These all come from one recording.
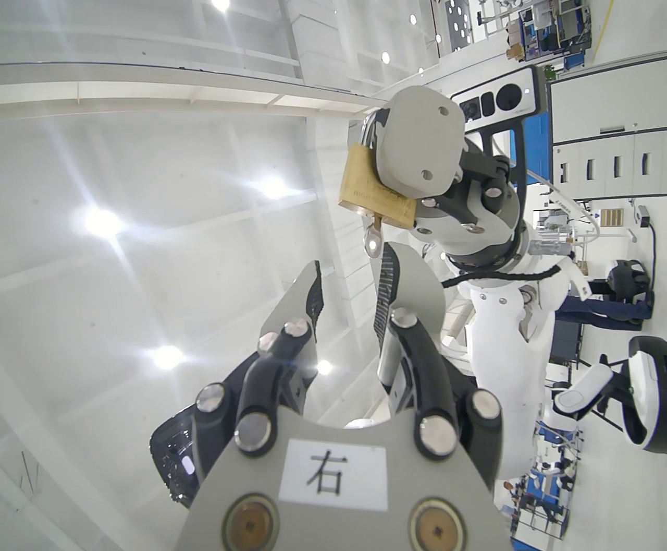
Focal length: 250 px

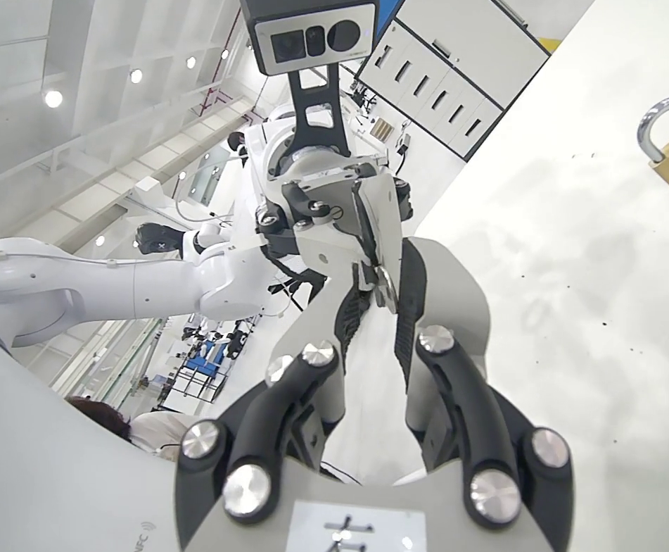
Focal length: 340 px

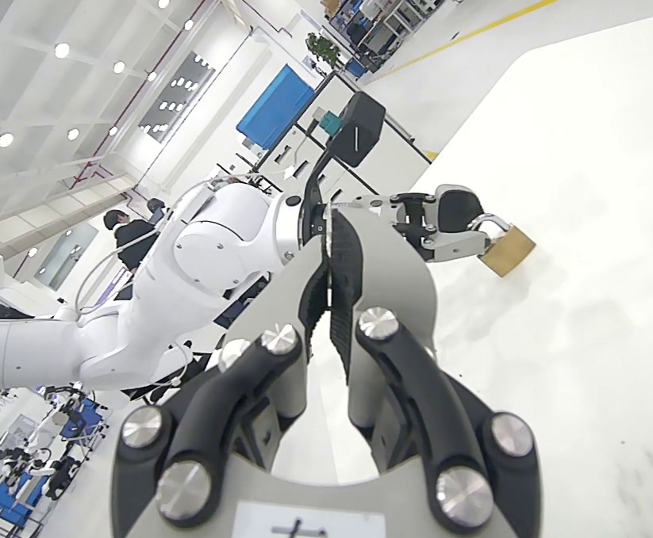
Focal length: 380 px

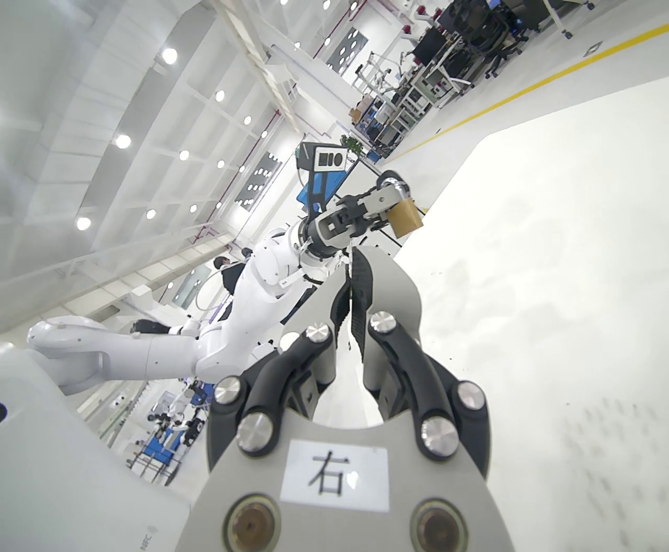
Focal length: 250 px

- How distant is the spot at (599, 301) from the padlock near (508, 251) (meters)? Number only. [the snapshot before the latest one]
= 0.093
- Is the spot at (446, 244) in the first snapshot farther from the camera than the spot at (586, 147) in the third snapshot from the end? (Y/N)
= N.
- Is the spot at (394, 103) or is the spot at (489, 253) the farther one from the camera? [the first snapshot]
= spot at (489, 253)
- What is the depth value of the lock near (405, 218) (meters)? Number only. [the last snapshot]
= 0.267
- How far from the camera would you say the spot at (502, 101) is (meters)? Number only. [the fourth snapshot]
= 2.593
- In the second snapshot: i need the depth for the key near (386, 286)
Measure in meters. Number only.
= 0.152
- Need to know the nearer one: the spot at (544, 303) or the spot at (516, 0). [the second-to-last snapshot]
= spot at (544, 303)
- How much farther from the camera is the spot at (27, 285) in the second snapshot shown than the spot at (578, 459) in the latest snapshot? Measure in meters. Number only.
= 0.281
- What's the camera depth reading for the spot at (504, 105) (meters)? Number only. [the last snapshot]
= 2.466
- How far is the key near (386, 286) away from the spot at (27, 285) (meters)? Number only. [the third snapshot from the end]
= 0.507
